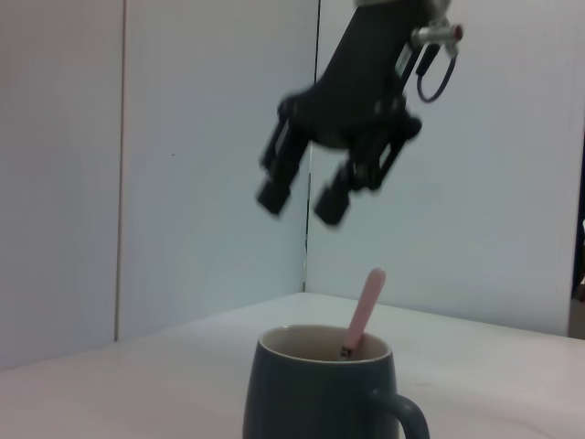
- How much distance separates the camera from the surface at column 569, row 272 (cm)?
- Its depth is about 77.1 cm.
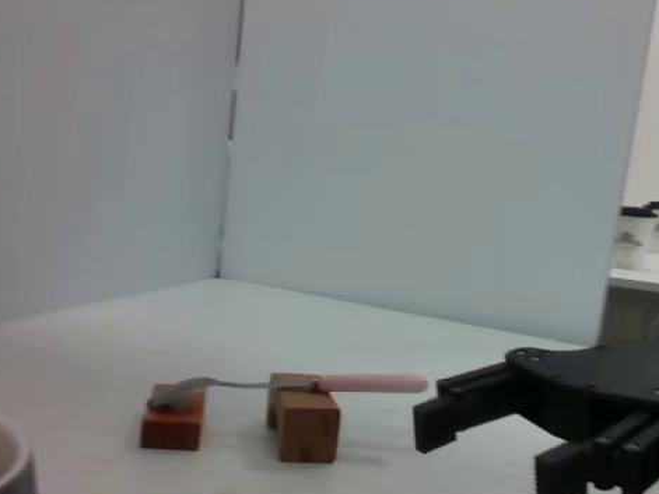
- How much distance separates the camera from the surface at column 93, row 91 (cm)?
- Its depth is about 72.3 cm.
